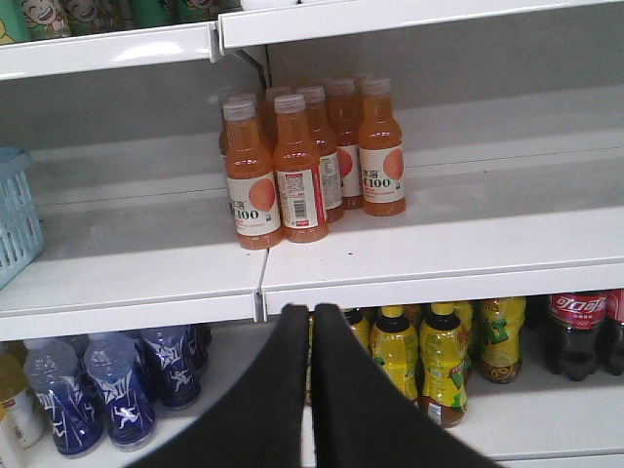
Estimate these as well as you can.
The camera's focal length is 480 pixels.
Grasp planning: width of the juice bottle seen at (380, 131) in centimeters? Just about 5.8cm.
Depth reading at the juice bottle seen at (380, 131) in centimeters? I'd estimate 68.4cm.
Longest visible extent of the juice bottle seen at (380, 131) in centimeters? I'd say 19.9cm.
